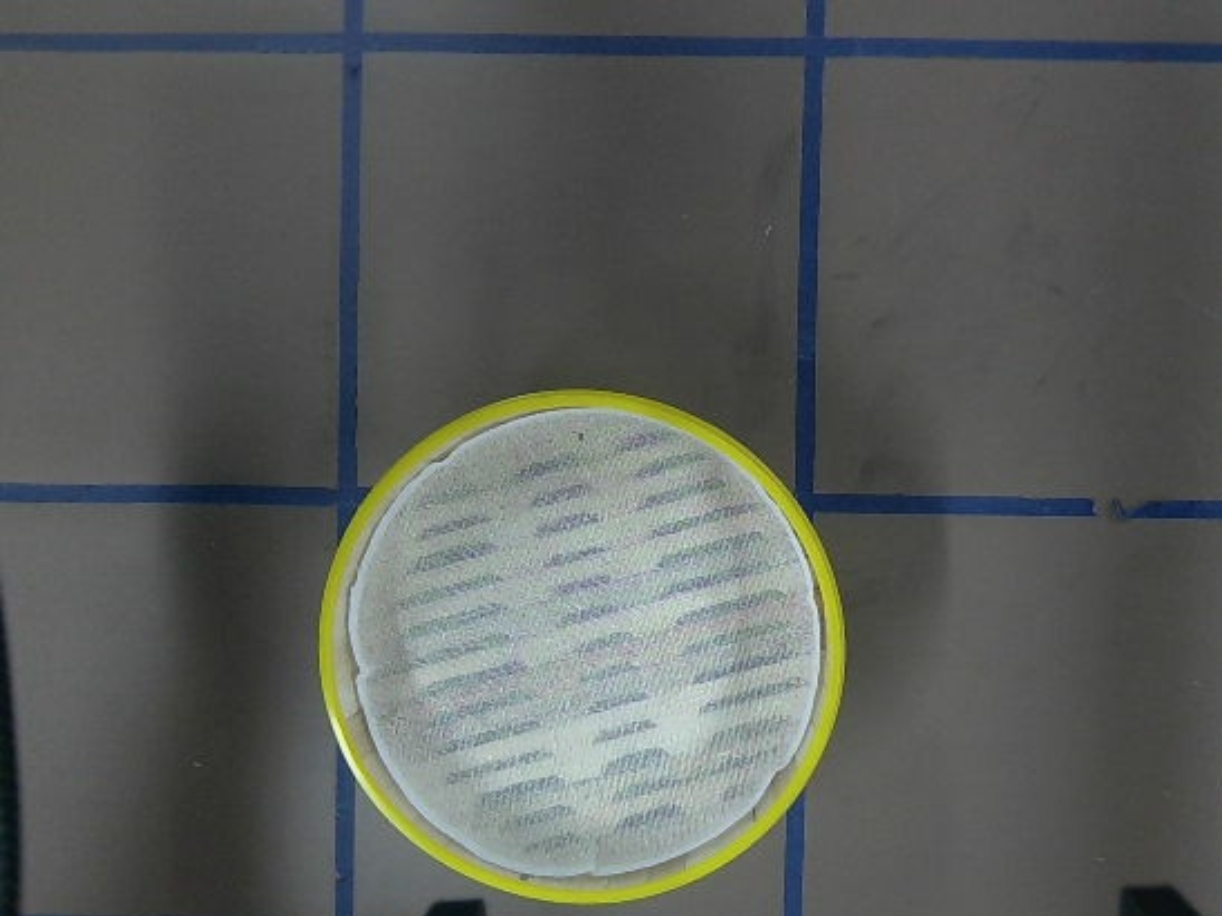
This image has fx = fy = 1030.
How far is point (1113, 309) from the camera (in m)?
0.547
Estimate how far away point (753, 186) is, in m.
0.545
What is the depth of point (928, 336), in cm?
54.8
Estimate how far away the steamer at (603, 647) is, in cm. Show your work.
Physical size ≈ 22.6 cm
Edge pixels: (320, 647), (845, 647)
Size in the image = 845 − 320 = 525 px
Distance from the camera = focal length × physical size ÷ size in the image = 1030 × 22.6 ÷ 525 = 44.3 cm
